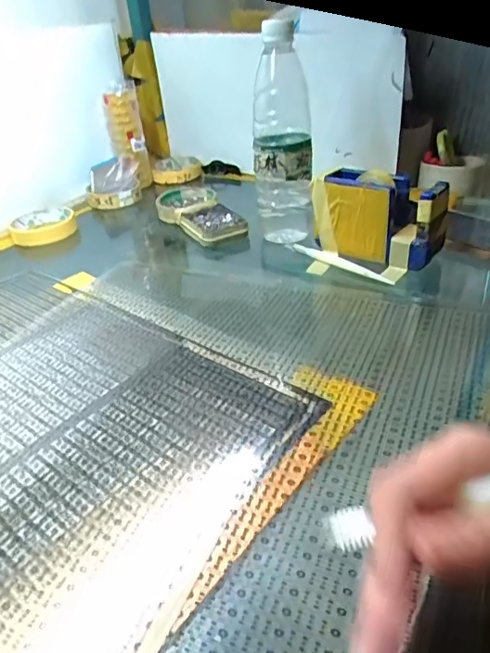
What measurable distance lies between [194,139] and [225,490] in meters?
0.879

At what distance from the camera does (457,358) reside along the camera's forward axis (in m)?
0.398

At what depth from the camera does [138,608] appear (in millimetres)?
254

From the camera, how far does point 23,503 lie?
314 mm

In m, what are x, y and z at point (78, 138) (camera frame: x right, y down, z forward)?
(-0.275, -0.310, 0.859)

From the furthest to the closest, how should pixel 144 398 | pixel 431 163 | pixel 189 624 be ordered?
pixel 431 163, pixel 144 398, pixel 189 624

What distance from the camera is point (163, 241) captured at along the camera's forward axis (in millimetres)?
919

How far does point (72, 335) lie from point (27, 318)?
71 millimetres

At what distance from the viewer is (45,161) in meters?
0.900

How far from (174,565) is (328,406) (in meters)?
0.147

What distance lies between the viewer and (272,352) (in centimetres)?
42.4

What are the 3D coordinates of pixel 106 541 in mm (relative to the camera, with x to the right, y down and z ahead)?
(-77, 119, 287)

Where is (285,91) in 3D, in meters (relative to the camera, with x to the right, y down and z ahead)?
(0.043, -0.251, 0.554)

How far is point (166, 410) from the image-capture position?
37.4 centimetres

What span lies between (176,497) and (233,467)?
0.039 m

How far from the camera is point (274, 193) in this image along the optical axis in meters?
0.598

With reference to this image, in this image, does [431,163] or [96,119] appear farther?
[96,119]

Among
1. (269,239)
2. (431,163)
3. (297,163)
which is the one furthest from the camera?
(431,163)

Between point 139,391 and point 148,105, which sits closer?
point 139,391

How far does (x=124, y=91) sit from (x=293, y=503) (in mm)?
719

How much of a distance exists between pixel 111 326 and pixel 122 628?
0.284m

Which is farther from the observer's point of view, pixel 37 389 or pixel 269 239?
pixel 269 239

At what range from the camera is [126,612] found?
253 millimetres
